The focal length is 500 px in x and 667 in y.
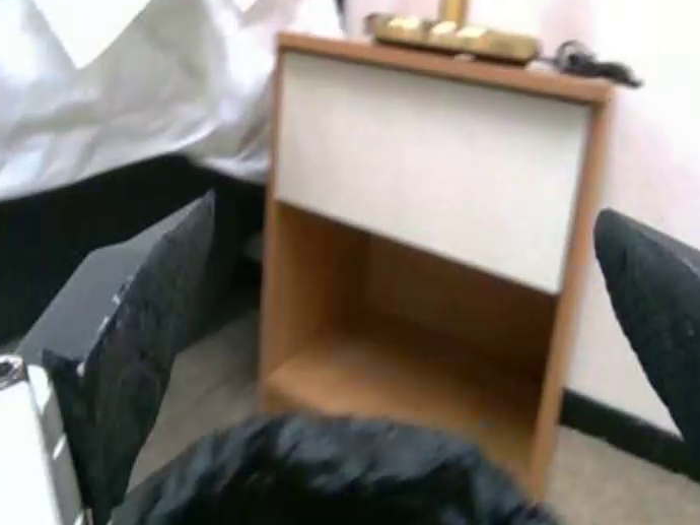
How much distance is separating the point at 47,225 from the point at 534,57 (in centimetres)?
57.5

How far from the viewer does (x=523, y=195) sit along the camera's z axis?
1.703ft

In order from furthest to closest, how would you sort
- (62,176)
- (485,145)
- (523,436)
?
(523,436)
(485,145)
(62,176)

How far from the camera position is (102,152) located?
0.485 meters

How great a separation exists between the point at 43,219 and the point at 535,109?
500 mm

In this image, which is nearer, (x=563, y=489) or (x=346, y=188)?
(x=346, y=188)

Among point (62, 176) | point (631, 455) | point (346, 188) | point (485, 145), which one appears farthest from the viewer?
point (631, 455)

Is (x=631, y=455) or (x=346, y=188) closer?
(x=346, y=188)

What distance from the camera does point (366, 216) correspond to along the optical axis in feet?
2.043

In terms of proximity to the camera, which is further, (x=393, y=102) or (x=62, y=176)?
(x=393, y=102)

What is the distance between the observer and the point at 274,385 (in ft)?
2.501

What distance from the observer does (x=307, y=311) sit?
0.821 metres

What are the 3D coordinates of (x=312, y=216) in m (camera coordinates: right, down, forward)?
(-0.057, -0.054, 0.771)

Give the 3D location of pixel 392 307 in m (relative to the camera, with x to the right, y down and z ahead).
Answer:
(0.083, 0.065, 0.990)

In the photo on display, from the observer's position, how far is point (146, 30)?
1.569 ft

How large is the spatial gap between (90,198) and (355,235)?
1.570 feet

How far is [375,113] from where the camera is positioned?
58.7cm

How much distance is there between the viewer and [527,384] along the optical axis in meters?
0.827

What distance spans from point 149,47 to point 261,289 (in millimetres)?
685

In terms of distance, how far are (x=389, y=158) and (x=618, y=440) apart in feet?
1.881

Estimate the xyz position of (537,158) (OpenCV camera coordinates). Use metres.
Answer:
(0.194, -0.080, 0.505)

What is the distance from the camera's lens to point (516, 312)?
86.5 centimetres

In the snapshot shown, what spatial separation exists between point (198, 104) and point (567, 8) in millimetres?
586
